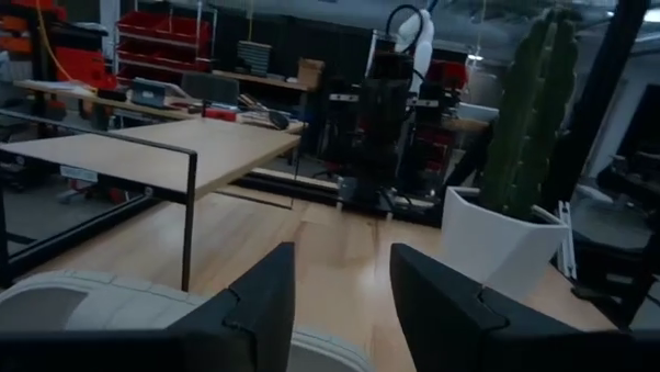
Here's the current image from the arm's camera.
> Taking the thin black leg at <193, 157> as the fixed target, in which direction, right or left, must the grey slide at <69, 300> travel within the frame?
right
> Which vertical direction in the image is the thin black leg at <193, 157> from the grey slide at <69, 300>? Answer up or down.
up
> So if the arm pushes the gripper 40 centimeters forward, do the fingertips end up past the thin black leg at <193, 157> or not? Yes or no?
yes
